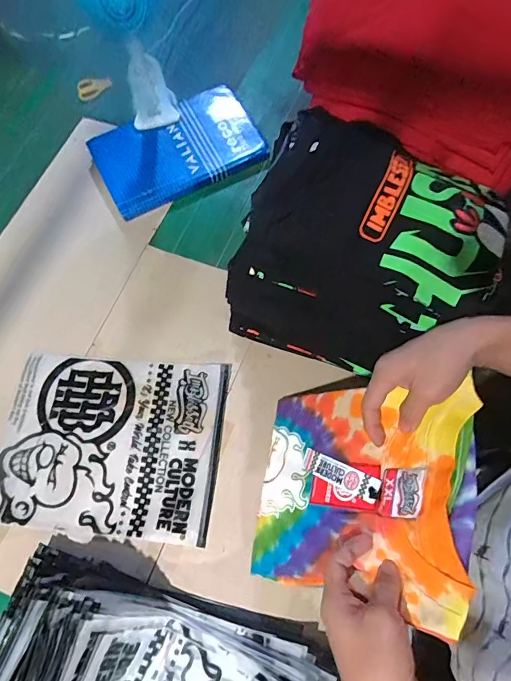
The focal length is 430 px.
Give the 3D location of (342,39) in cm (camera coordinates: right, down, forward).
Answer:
(10.1, -34.1, 50.9)

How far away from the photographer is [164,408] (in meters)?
0.61

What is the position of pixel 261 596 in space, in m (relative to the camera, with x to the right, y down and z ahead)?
(0.008, 0.319, 0.506)

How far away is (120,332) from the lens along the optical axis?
673mm

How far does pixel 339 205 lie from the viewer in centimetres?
46.3

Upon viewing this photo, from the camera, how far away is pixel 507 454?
529mm

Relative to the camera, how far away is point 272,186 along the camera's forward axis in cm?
46.6

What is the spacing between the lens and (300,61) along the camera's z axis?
523 millimetres

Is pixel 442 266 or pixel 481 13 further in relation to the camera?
pixel 481 13

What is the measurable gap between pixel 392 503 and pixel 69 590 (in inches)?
13.68

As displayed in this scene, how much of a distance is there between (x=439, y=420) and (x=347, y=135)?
345 millimetres

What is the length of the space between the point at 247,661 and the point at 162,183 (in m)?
0.71

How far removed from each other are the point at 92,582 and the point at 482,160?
69.3cm

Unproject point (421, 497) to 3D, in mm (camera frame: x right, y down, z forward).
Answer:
(157, 150, 386)

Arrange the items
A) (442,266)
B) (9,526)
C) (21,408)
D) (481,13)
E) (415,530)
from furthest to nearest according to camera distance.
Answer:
(21,408)
(9,526)
(481,13)
(442,266)
(415,530)

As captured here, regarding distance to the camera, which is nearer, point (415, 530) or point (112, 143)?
point (415, 530)

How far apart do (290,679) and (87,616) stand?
22.0 cm

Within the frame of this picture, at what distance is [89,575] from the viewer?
1.589ft

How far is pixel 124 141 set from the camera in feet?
2.56

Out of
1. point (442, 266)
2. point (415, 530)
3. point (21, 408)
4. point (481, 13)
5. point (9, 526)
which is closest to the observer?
point (415, 530)

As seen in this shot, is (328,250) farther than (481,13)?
No

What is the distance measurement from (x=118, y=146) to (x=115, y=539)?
638 mm

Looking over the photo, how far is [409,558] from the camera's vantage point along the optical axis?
35.4 centimetres
